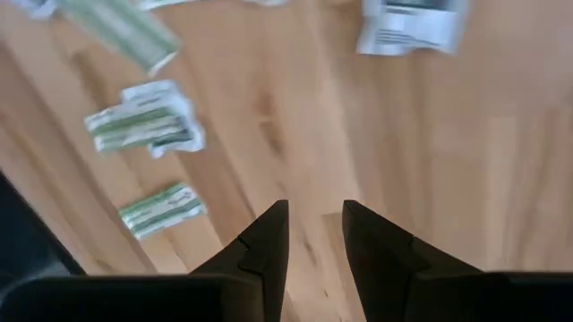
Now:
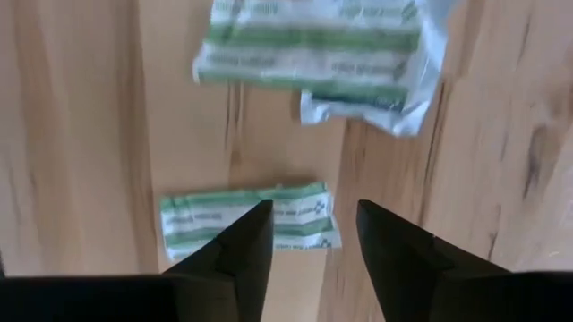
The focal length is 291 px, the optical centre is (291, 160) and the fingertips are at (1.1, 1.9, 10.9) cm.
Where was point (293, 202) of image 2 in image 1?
[173, 196]
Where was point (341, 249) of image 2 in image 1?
[209, 211]
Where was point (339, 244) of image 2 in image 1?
[206, 209]
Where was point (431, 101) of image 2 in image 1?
[203, 129]
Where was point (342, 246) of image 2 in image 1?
[208, 209]
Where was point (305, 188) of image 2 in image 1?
[174, 187]
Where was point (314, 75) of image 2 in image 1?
[144, 137]
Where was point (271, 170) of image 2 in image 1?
[157, 183]
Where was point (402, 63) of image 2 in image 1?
[176, 119]
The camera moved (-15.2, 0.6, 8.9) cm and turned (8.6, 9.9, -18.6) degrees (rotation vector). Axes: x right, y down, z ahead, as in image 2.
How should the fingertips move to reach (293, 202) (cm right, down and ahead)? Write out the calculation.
In image 1: (173, 196)
Lens distortion: small
Without the rotation = (173, 196) rotated by (-8.6, -9.9, 18.6) degrees = (93, 193)
Shift in x = 93 - 293 = -200 px
Pixels from centre = 93 - 291 = -198 px
Depth = (focal length * move right - pixels from centre * move ahead) / shift = (291 * (-15.2) - (-198) * 8.9) / (-200) = (-4423.2 - (-1762.2)) / (-200) = -2661 / (-200) = 13.3 cm
Right of the camera = (x - centre x) * depth / focal length = (293 - 291) * 13.3 / 291 = 0.1 cm
Down from the camera = (y - centre y) * depth / focal length = (202 - 160) * 13.3 / 291 = 1.9 cm
Offset = (right, down, depth) - fingertips = (0.1, 1.9, 13.3) - (1.1, 1.9, 10.9) = (-1.0, 0.0, 2.4) cm
Would the fingertips close on that exact spot? no
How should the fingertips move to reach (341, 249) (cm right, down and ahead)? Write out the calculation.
In image 1: (209, 211)
Lens distortion: small
Without the rotation = (209, 211) rotated by (-8.6, -9.9, 18.6) degrees = (127, 221)
Shift in x = 127 - 341 = -214 px
Pixels from centre = 127 - 291 = -164 px
Depth = (focal length * move right - pixels from centre * move ahead) / shift = (291 * (-15.2) - (-164) * 8.9) / (-214) = (-4423.2 - (-1459.6)) / (-214) = -2963.6 / (-214) = 13.8 cm
Right of the camera = (x - centre x) * depth / focal length = (341 - 291) * 13.8 / 291 = 2.4 cm
Down from the camera = (y - centre y) * depth / focal length = (249 - 160) * 13.8 / 291 = 4.2 cm
Offset = (right, down, depth) - fingertips = (2.4, 4.2, 13.8) - (1.1, 1.9, 10.9) = (1.3, 2.3, 2.9) cm
Would the fingertips close on that exact spot? no
